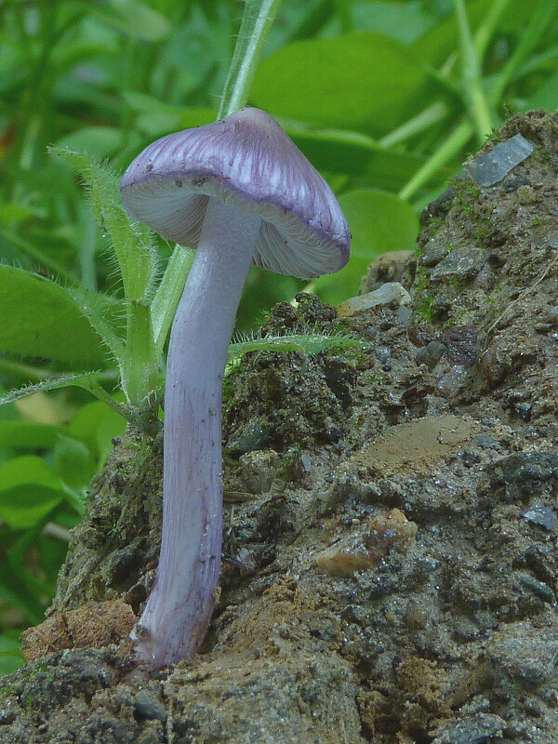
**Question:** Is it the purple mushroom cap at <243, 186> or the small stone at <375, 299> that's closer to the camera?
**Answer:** The nearer one is the purple mushroom cap.

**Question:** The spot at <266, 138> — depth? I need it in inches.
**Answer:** Somewhere near 3.6 inches.

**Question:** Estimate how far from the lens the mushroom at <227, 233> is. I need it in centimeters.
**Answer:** 9.7 centimeters or so.

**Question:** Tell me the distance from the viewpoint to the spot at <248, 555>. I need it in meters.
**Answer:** 0.098 meters.

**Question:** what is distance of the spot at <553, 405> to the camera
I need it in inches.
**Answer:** Roughly 4.0 inches from the viewpoint.

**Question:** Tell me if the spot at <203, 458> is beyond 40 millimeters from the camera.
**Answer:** Yep.

